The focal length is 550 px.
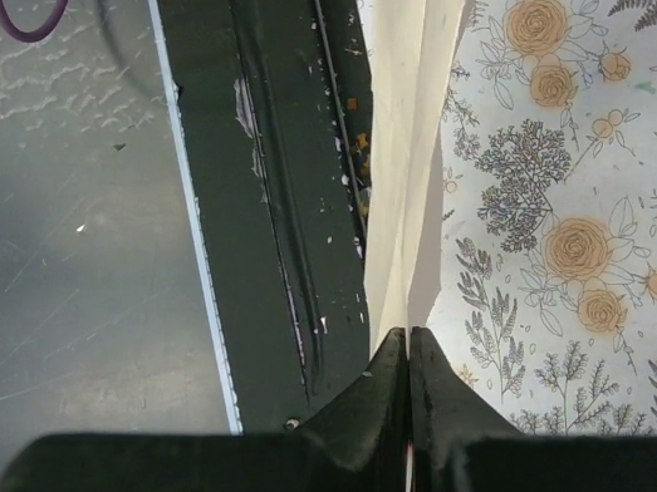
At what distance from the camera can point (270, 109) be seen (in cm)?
41.0

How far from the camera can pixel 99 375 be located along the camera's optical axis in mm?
461

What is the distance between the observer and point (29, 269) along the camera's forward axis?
0.492 meters

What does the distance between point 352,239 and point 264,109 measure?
0.116 metres

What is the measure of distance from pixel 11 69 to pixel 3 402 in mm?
281

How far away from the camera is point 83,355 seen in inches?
18.40

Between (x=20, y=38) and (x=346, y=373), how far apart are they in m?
0.391

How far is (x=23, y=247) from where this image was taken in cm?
49.5

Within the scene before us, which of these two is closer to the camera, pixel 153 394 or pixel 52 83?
pixel 153 394

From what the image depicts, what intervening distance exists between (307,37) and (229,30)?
0.062 meters

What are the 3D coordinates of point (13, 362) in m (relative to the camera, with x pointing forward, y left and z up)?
(0.496, 0.262, -0.099)

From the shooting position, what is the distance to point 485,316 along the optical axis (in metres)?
0.345

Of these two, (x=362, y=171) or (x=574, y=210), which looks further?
(x=362, y=171)

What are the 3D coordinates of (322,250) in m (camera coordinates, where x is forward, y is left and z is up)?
(0.391, 0.003, -0.003)

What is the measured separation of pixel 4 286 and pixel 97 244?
0.103m

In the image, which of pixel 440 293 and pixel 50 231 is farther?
pixel 50 231

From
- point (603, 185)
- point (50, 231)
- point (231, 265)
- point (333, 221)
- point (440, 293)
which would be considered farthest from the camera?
point (50, 231)

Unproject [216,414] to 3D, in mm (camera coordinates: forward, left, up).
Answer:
(418, 82, -127)

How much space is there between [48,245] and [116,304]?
83 millimetres

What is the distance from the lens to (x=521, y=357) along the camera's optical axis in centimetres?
33.5

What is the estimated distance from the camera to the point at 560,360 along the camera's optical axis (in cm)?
32.5

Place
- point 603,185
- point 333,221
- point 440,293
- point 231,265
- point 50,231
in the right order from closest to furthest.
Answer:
point 603,185, point 440,293, point 333,221, point 231,265, point 50,231

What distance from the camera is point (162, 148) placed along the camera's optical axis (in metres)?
0.444
